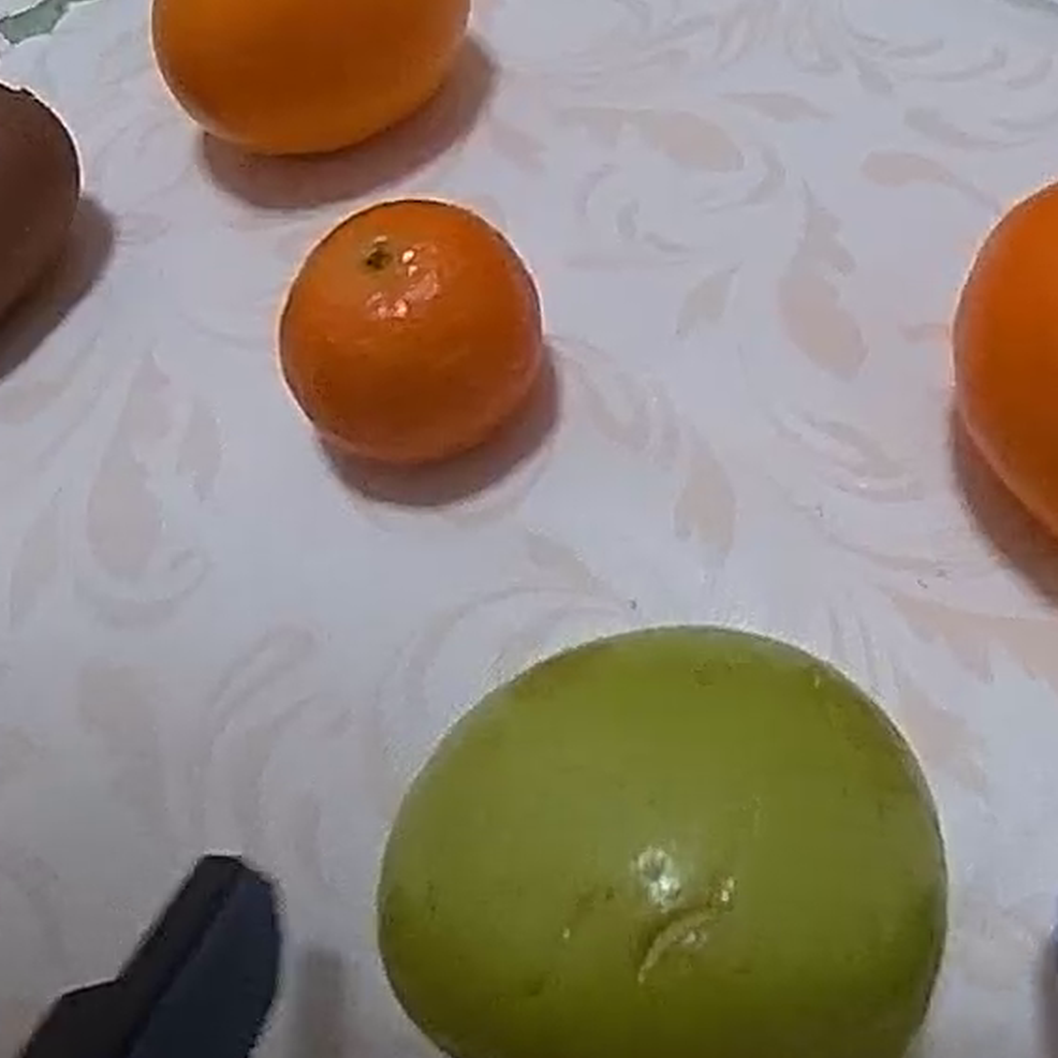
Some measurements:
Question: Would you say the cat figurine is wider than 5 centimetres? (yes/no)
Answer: Not in the image

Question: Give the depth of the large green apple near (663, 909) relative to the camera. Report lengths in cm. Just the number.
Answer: 8.9

